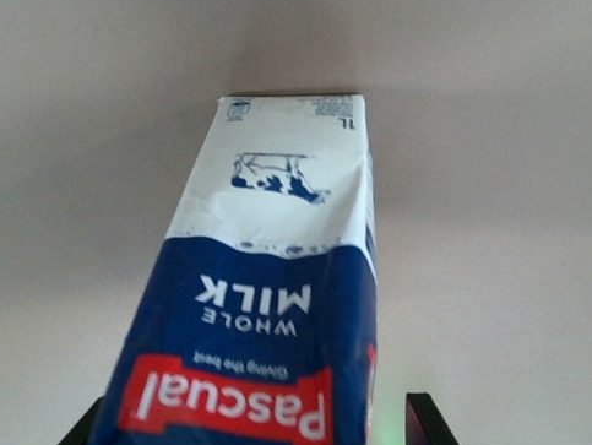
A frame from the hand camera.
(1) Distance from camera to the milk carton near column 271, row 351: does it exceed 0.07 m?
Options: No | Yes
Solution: Yes
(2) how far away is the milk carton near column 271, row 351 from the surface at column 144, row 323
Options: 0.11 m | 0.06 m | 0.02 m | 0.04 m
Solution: 0.04 m
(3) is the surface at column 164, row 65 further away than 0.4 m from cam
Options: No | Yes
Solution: No
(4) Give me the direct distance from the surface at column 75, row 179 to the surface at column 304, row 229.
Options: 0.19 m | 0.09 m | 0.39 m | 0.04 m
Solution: 0.19 m
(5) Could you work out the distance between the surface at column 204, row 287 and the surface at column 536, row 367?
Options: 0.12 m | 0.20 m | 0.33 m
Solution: 0.33 m
